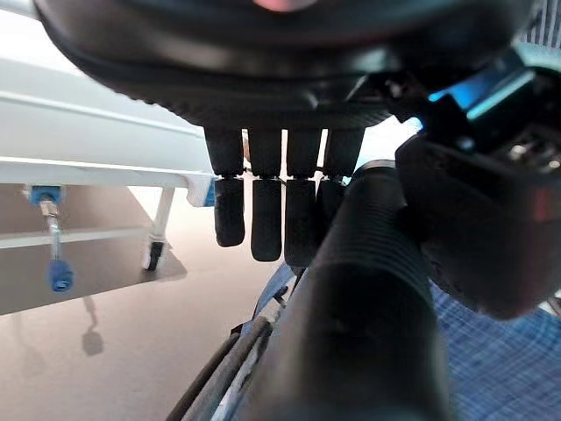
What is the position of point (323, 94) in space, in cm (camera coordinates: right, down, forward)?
(0.8, -3.1, 6.6)

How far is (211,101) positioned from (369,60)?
0.132 ft

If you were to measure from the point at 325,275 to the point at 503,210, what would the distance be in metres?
0.04

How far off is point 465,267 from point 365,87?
46 millimetres

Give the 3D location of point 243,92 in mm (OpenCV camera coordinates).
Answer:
(-12, -31, 66)

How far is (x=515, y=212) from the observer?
0.04 m

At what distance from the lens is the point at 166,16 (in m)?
0.05

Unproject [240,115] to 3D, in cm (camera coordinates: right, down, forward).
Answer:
(-1.5, -3.0, 7.7)

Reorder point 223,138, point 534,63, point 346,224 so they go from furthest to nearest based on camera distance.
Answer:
point 223,138 > point 346,224 > point 534,63

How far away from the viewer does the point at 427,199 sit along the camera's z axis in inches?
2.38

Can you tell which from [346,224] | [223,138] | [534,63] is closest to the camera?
[534,63]

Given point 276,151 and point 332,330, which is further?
point 276,151

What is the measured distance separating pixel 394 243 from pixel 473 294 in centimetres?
1.9

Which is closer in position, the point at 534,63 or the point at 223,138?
the point at 534,63

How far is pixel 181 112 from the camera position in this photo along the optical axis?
0.249ft

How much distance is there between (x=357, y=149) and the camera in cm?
10.6

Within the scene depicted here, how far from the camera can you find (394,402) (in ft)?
0.15

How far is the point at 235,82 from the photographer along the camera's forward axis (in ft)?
0.20

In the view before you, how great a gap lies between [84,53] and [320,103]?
52 mm

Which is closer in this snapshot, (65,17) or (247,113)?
(65,17)

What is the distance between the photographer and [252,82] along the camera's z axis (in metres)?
0.06

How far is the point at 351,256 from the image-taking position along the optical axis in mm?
63

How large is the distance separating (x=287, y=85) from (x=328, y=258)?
43mm
